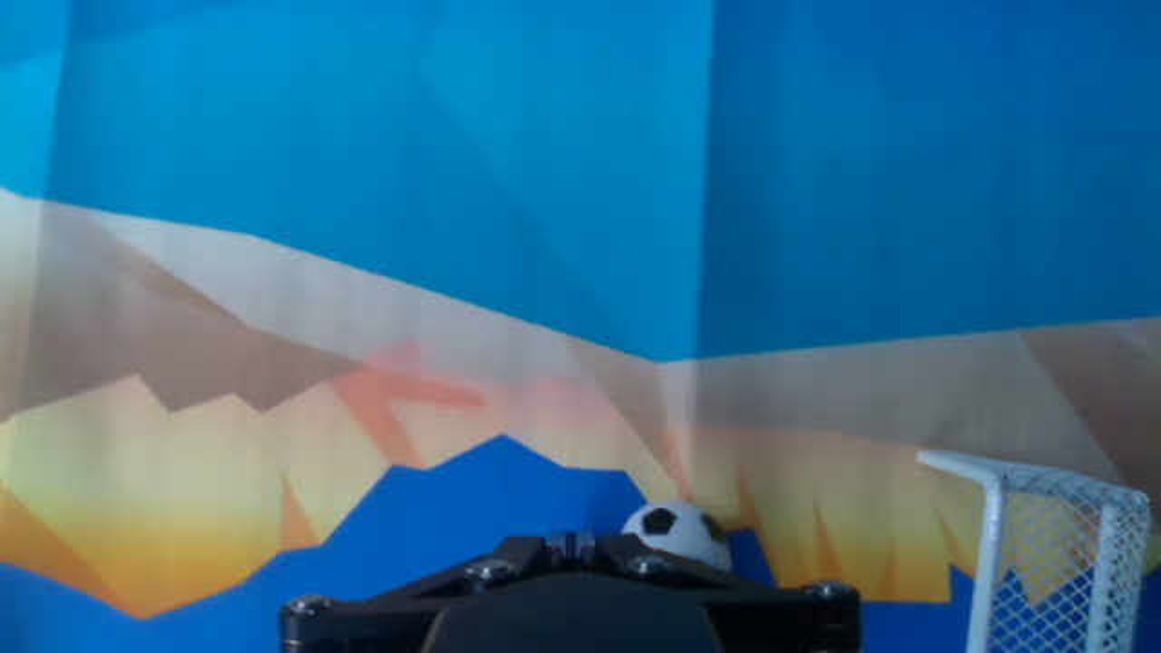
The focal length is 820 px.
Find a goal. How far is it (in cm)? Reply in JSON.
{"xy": [1065, 523], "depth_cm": 26.9}
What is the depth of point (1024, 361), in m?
0.274
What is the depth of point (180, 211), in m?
0.287
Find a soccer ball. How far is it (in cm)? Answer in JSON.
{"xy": [672, 525], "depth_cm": 26.0}
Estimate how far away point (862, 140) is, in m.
0.281
